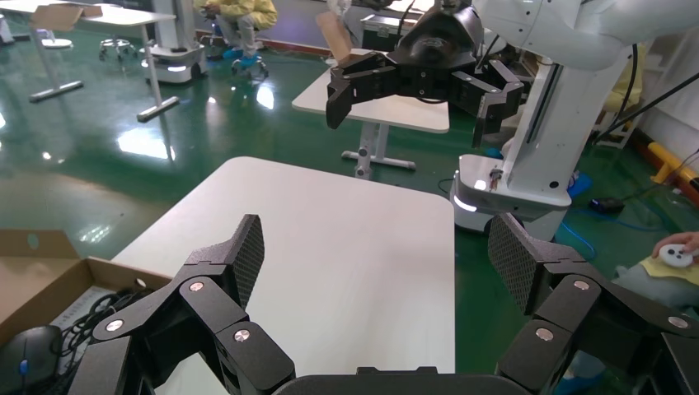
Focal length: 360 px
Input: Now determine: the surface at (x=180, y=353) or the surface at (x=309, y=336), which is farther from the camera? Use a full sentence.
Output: Of the pair the surface at (x=180, y=353) and the surface at (x=309, y=336), the one farther out is the surface at (x=309, y=336).
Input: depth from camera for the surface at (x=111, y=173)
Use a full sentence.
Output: The z-distance from the camera to the surface at (x=111, y=173) is 2.13 m.
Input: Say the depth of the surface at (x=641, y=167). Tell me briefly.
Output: The surface at (x=641, y=167) sits 3.15 m from the camera.
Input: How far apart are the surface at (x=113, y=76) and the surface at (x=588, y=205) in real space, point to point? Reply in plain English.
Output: Straight-line distance, the surface at (x=113, y=76) to the surface at (x=588, y=205): 4.38 m.
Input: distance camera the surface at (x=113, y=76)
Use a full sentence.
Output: From the lens, the surface at (x=113, y=76) is about 3.56 m away.
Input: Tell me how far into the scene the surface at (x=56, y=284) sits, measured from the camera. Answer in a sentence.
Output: The camera's distance to the surface at (x=56, y=284) comes out to 0.50 m.
